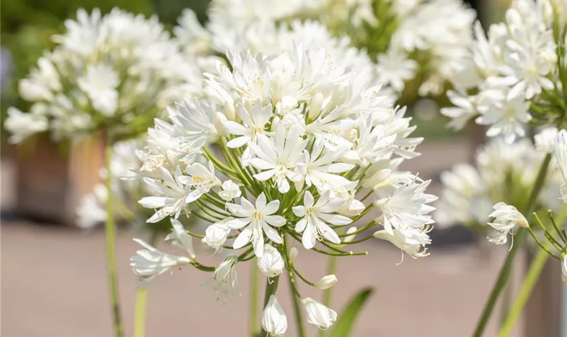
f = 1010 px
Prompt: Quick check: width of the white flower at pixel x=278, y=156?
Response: Roughly 37 millimeters

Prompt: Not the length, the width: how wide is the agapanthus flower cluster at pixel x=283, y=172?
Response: Roughly 169 millimeters

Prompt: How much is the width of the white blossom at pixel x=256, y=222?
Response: Roughly 35 millimeters

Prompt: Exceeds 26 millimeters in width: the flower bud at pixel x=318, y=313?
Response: No

